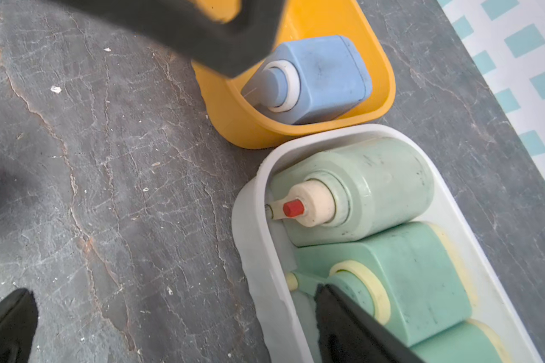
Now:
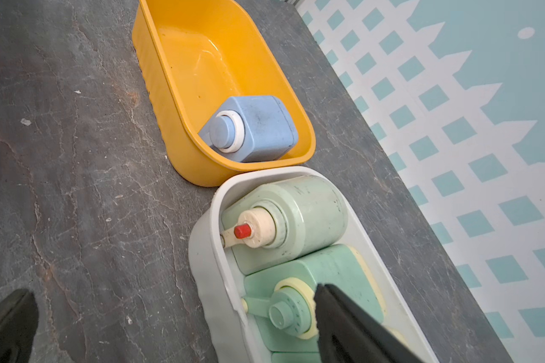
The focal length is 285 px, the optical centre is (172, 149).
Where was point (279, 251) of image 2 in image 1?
[338, 230]
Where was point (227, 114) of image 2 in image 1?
[279, 65]
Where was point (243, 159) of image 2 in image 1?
[297, 121]
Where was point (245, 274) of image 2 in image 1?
[297, 246]
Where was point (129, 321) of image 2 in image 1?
[170, 292]
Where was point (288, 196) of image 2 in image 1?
[353, 169]
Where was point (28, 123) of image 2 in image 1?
[58, 90]
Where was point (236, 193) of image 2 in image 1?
[286, 160]
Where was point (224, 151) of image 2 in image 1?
[274, 111]
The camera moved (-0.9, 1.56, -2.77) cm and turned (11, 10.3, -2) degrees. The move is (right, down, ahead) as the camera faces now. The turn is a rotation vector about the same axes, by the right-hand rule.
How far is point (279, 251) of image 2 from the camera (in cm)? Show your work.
In image 1: (338, 230)
Lens distortion: small, but non-square pixels can throw off triangulation
Depth by eye ≈ 21.3 cm
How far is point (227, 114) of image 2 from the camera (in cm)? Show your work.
In image 1: (279, 65)
Lens distortion: small, but non-square pixels can throw off triangulation
Depth by eye ≈ 25.0 cm
